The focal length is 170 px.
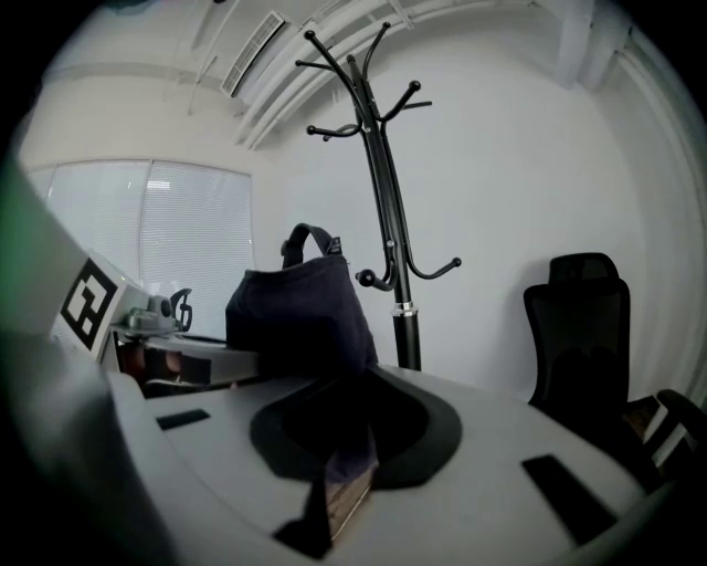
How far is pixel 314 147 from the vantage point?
1291 millimetres

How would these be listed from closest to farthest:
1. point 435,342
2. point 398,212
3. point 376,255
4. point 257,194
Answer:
point 398,212, point 435,342, point 376,255, point 257,194

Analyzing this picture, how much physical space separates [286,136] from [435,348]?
8.589ft

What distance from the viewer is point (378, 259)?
1037 millimetres

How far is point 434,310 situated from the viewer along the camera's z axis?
857 mm

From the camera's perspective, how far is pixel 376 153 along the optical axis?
0.919 ft

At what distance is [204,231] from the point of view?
122.9 centimetres

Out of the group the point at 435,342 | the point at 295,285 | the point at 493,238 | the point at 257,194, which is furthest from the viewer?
the point at 257,194

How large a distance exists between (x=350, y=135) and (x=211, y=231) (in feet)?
5.583

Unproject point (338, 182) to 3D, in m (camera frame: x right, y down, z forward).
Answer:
(-0.136, -0.749, 1.162)

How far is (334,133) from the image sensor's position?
0.279 m

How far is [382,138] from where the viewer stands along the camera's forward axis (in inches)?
11.16

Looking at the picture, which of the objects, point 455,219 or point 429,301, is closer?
point 455,219

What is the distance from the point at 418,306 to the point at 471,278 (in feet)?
1.066

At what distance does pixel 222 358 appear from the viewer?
3.69 inches

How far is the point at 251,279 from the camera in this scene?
0.362ft

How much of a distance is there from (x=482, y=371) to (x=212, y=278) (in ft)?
7.096

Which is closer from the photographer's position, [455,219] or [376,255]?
[455,219]

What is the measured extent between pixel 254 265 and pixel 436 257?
5.384ft

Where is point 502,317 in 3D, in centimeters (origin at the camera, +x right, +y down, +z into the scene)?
(70.7, 17.8, 65.0)

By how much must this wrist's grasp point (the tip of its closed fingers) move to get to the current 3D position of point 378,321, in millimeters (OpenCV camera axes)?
(153, 214, 984)

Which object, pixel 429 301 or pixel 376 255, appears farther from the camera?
pixel 376 255

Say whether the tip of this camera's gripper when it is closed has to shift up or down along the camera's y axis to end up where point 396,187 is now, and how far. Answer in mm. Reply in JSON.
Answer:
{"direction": "up", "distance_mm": 233}

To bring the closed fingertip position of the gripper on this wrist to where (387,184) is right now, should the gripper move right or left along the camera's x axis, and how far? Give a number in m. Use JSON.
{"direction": "right", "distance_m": 0.065}

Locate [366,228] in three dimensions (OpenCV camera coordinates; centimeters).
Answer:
(6.4, -34.7, 106.4)

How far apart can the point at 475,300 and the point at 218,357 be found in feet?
3.077

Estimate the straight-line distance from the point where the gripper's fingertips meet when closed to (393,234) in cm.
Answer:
23.3
